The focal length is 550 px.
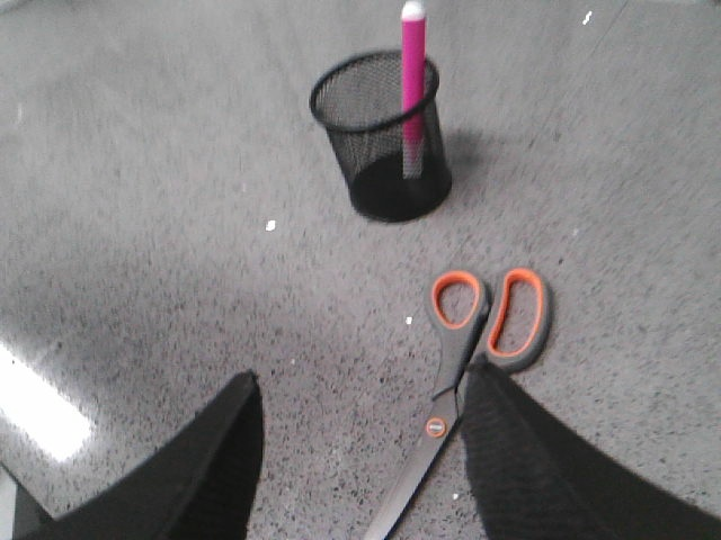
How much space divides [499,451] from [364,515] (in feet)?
0.745

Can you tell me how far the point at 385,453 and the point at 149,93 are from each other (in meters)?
0.496

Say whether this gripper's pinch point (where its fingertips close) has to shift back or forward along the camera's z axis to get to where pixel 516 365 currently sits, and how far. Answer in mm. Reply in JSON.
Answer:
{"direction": "forward", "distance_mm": 200}

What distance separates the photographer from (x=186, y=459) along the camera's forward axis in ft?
0.263

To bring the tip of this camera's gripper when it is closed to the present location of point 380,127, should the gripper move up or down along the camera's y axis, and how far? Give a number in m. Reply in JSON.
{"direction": "up", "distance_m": 0.115}

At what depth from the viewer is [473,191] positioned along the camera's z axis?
41.9 centimetres

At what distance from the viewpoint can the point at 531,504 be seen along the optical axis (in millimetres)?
79

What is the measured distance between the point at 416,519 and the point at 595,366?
0.429ft

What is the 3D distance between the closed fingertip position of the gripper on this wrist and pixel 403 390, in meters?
0.222

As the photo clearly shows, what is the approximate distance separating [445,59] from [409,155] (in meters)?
0.200

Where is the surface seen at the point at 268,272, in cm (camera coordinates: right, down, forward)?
(-7.3, 1.1, 41.7)

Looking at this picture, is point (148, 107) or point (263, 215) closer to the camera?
point (263, 215)

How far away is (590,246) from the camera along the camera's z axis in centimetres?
36.4

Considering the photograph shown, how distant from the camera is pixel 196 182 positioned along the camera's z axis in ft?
1.648

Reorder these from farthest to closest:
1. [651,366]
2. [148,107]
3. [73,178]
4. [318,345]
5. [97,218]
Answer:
[148,107] → [73,178] → [97,218] → [318,345] → [651,366]

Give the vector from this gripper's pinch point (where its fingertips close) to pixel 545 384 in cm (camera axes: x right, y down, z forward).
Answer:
(10.2, 4.0, 19.8)

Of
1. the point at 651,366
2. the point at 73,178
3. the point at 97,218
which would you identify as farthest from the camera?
the point at 73,178

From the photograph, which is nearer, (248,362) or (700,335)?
(700,335)

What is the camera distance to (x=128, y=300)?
1.417 ft

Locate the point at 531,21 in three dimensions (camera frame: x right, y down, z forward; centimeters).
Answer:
(16.1, -22.9, 53.7)

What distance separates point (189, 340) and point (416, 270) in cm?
16.9

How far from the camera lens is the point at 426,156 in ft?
1.280

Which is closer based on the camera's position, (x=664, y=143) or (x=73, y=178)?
(x=664, y=143)

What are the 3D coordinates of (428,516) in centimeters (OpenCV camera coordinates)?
(3.3, 13.3, 28.6)

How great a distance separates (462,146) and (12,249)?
411 millimetres

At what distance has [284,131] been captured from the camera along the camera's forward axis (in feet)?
1.708

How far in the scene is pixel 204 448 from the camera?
8.3cm
